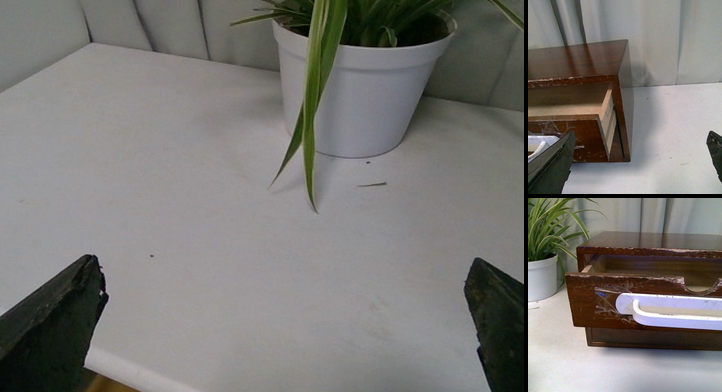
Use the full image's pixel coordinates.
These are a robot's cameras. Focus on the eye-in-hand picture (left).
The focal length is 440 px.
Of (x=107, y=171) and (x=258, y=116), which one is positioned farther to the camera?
(x=258, y=116)

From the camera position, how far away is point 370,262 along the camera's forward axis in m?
0.370

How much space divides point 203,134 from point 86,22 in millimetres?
378

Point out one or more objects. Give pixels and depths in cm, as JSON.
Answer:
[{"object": "table", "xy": [107, 197], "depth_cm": 43.6}]

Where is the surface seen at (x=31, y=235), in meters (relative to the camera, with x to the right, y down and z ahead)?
(-0.213, 0.037, 0.395)

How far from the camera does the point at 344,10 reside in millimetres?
359

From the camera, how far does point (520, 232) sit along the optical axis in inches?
15.88

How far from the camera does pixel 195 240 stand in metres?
0.388

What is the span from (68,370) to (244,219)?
1.070ft

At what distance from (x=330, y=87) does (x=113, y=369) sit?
30.4 cm

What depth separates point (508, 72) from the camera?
53.8 centimetres

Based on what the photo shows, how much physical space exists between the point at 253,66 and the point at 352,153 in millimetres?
267

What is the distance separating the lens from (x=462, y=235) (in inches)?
15.65

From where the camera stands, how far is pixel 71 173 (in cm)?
46.9

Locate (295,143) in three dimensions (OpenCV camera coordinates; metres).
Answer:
(0.028, -0.045, 0.377)

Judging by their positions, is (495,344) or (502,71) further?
(502,71)

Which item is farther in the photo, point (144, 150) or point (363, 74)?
point (144, 150)

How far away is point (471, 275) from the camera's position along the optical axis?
0.101 metres
